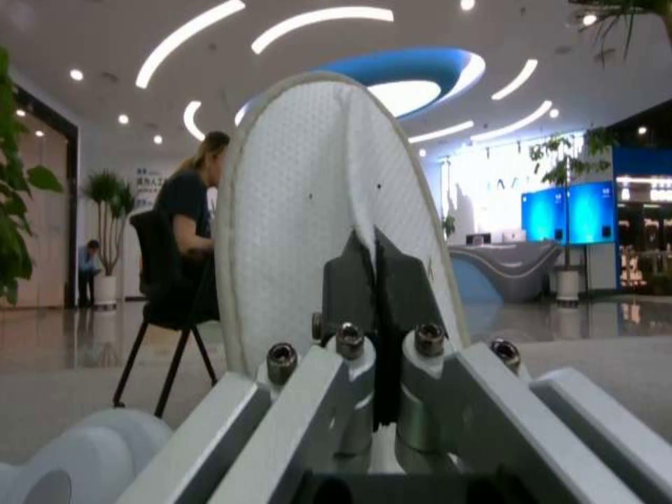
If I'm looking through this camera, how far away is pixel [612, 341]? Roughly 324.7 cm.
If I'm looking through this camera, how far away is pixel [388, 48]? Roughly 482.4 cm.
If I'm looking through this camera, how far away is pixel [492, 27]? Roughly 444.3 cm.
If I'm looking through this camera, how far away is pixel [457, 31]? Roughly 451.8 cm.
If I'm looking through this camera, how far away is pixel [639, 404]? Roughly 179.9 cm.
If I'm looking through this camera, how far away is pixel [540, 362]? Roughly 260.6 cm.
